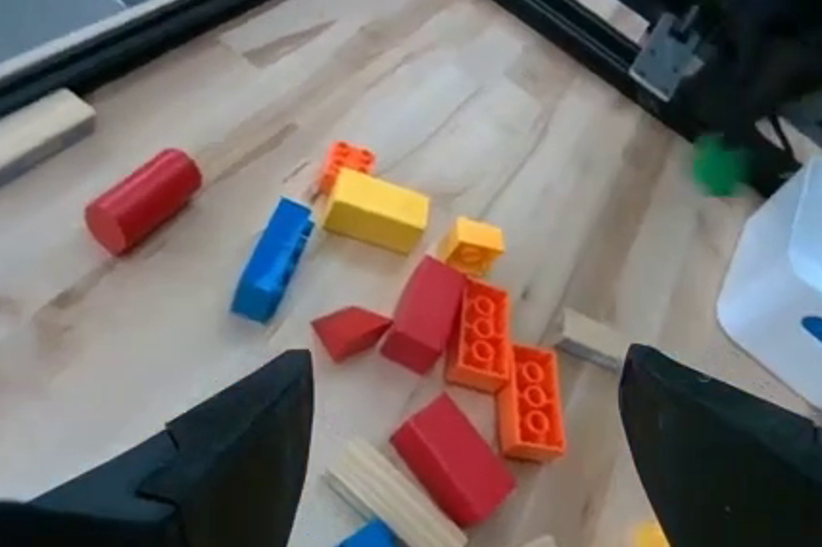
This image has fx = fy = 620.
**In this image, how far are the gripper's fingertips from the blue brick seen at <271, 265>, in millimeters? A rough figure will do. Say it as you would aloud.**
two hundred thirty-eight millimetres

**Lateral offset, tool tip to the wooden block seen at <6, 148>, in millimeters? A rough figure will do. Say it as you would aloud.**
left by two hundred twenty-four millimetres

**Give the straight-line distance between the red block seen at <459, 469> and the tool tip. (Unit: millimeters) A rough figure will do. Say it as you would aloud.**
two hundred seventeen millimetres

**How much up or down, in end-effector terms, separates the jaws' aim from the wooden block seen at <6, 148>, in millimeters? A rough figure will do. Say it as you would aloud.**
up by six millimetres

